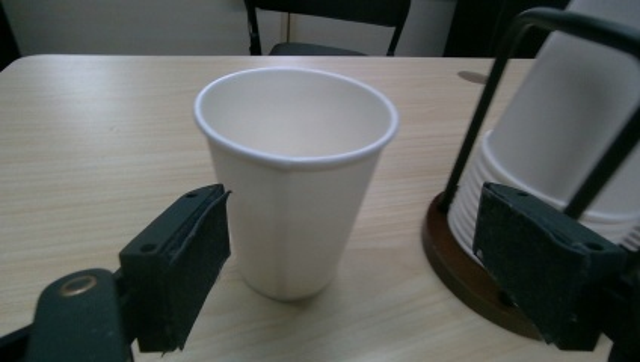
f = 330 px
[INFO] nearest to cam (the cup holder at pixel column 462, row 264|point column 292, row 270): point column 292, row 270
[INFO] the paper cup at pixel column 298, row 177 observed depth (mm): 100
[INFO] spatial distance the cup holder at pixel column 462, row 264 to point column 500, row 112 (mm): 268
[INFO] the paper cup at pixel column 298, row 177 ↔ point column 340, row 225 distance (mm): 38
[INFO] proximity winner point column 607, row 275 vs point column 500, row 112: point column 607, row 275
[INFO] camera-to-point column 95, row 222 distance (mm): 184
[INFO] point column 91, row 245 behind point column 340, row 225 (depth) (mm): 42
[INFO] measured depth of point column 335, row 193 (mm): 111
